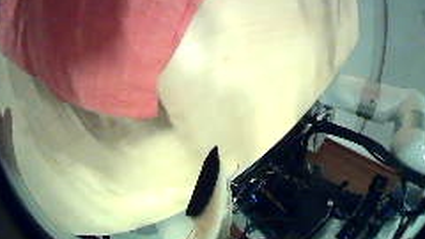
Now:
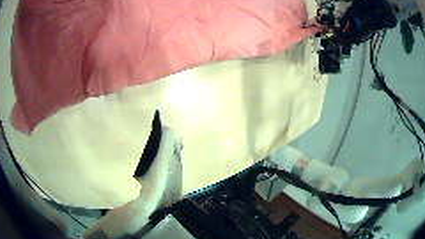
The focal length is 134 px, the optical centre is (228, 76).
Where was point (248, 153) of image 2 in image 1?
[295, 93]
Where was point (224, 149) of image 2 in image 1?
[242, 95]
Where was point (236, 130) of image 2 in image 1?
[256, 38]
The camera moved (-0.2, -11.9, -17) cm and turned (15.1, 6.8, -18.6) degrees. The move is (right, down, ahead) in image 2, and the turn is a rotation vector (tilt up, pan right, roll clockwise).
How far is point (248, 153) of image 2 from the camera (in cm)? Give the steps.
Same point in image 1: (295, 93)
Lens distortion: too large to triangulate
Depth: about 34.2 cm
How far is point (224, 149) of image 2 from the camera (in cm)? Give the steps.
Same point in image 1: (242, 95)
Lens distortion: too large to triangulate
Depth: about 28.6 cm
